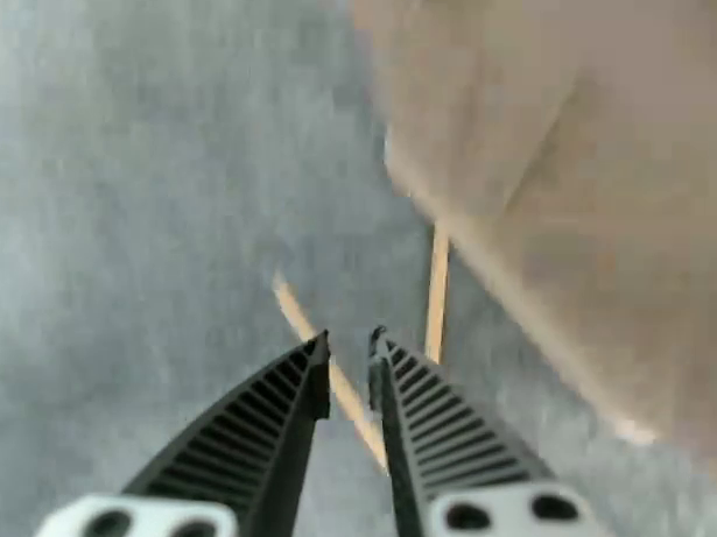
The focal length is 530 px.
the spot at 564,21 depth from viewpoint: 7 in.
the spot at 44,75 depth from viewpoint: 9 in.
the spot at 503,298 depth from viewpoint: 7 in.
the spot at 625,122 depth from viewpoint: 7 in.
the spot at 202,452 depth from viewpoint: 4 in.
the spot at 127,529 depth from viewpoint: 3 in.
